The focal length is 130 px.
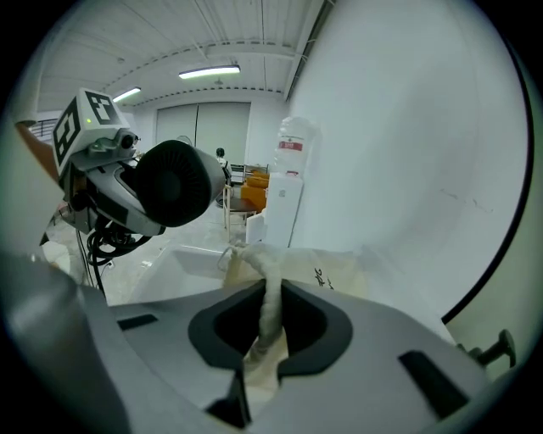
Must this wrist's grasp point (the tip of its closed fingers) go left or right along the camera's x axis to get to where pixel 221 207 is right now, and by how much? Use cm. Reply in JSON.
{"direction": "left", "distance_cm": 103.0}

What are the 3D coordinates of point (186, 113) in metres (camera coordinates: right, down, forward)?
(-3.034, -3.585, 3.170)

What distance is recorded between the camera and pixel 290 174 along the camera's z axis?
106.6 centimetres

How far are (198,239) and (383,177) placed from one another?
1.75 metres

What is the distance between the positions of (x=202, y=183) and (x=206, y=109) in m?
5.17

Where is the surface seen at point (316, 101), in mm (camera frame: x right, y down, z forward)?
(373, -1020, 870)

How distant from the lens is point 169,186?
84mm

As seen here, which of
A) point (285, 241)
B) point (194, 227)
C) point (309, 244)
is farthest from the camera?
point (194, 227)

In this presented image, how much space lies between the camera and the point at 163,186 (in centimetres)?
8.3

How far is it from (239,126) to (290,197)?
3.83 m

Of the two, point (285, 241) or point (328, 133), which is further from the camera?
point (285, 241)

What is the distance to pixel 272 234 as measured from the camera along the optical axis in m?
1.27

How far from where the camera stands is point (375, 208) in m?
0.33

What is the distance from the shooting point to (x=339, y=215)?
0.52 meters

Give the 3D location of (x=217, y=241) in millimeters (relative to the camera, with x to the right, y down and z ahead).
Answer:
(-704, 299, 1502)

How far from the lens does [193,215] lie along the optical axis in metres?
0.10

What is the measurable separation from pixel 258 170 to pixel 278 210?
327.4cm

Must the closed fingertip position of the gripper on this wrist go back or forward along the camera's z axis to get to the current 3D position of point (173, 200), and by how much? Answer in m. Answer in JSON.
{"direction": "back", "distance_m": 0.019}

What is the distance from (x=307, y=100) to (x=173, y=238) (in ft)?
7.68

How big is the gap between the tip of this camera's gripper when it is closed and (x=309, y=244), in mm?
758

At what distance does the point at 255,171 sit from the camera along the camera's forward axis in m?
3.94

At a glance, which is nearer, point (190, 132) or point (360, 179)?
point (360, 179)

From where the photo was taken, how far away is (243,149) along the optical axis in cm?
384.9

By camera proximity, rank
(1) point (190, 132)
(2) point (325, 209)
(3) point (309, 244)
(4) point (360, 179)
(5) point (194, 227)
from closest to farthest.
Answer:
(4) point (360, 179) < (2) point (325, 209) < (3) point (309, 244) < (5) point (194, 227) < (1) point (190, 132)

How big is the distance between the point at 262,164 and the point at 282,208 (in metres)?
3.30

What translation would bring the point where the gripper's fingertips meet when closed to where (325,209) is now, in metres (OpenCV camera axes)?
(0.276, -0.092, 0.545)

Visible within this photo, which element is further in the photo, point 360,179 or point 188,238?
point 188,238
